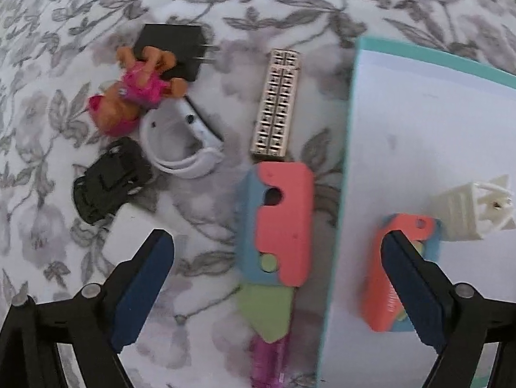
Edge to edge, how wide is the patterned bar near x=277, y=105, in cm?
roughly 2.3 cm
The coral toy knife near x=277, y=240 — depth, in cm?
roughly 14.6 cm
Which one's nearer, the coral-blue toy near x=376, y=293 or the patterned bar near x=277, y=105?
the coral-blue toy
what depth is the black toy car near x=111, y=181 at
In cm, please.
roughly 15.6 cm
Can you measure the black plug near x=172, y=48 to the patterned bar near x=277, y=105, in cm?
roughly 8.9 cm
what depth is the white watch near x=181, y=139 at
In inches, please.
roughly 7.4 in
